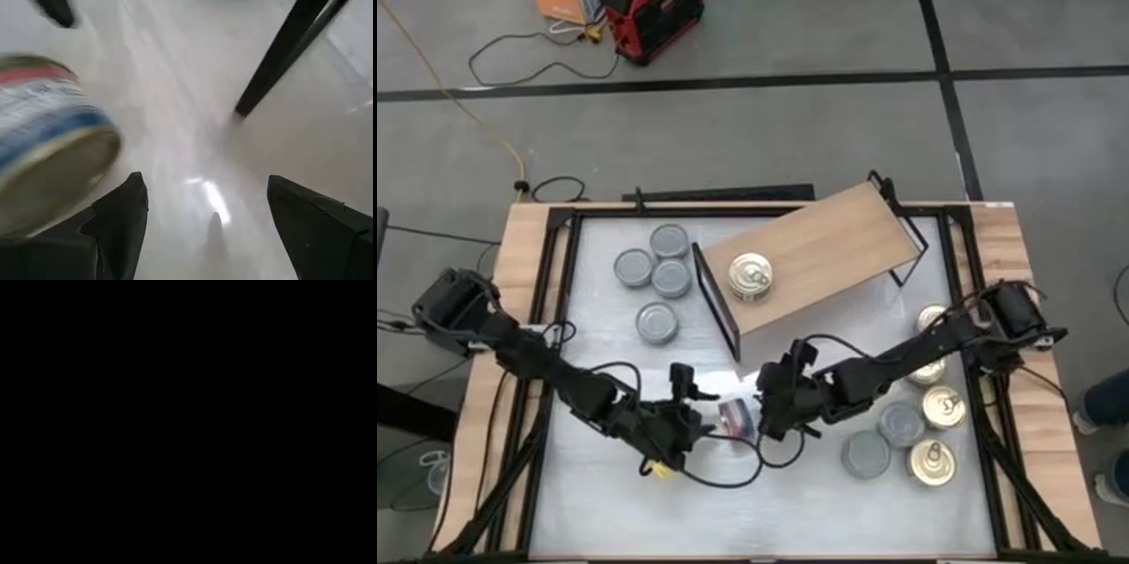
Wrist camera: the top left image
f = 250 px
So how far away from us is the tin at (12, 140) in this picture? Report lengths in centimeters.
8.1 centimeters.

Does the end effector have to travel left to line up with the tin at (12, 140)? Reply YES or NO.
YES

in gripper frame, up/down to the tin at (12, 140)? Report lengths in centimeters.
Moving 2.7 centimeters up aligns it.

